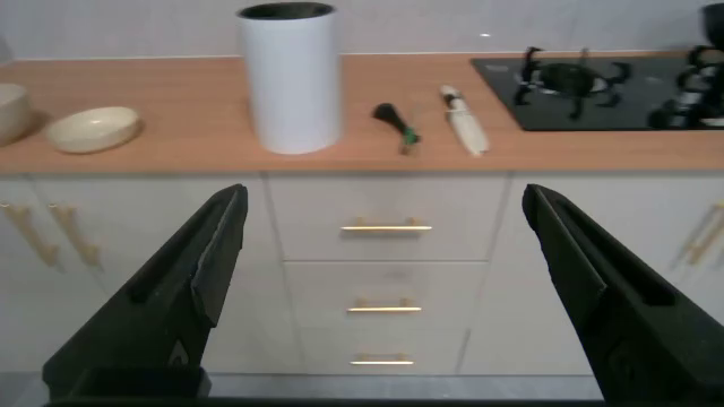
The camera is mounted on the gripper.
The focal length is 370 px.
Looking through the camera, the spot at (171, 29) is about 96.2 cm away.
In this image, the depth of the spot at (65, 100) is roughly 77.2 cm.
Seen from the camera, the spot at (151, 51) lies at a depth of 100.2 cm.
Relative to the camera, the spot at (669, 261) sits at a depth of 68.3 cm.
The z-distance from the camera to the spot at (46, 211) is 63.5 cm.
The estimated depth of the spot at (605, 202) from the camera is 59.2 cm.
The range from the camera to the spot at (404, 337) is 82.9 cm.
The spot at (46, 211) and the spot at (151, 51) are 56.9 cm apart.
